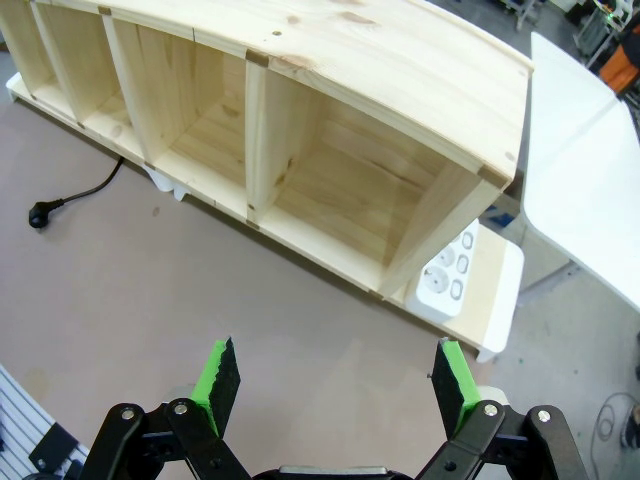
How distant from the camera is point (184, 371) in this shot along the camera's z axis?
1.465 feet

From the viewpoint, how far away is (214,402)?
106mm

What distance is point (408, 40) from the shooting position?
0.905 ft

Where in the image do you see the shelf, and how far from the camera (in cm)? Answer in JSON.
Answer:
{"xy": [400, 85], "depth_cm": 24.7}

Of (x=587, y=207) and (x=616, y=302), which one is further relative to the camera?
(x=616, y=302)

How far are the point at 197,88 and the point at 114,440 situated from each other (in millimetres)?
529

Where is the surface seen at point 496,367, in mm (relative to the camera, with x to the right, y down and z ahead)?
(823, 550, 1497)

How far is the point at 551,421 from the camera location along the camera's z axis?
7.8cm

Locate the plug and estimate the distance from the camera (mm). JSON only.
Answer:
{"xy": [41, 213], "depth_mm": 456}

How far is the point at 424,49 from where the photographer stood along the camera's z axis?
27.4 cm

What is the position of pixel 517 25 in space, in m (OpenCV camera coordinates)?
(2.433, -2.781, 3.387)

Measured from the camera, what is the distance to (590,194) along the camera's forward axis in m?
0.817

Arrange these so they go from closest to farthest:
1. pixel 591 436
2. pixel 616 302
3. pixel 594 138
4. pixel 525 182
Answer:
pixel 525 182 → pixel 594 138 → pixel 591 436 → pixel 616 302

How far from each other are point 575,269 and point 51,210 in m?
1.222

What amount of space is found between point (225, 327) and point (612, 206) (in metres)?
1.091

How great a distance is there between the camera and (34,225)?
0.458 metres

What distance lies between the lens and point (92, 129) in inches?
19.63

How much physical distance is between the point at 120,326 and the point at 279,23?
434 mm

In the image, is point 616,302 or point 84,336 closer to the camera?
point 84,336
